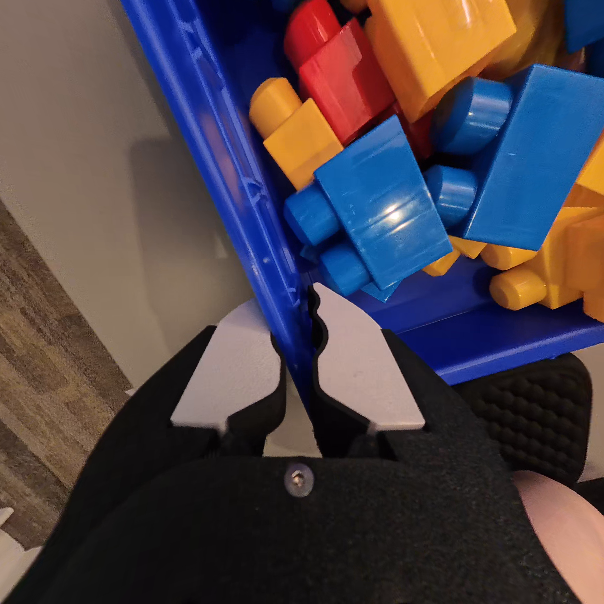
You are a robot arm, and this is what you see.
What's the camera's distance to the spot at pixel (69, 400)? The depth is 1128 millimeters.
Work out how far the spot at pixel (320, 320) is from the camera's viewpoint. About 99 millimeters.
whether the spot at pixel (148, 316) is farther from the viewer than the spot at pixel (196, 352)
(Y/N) Y
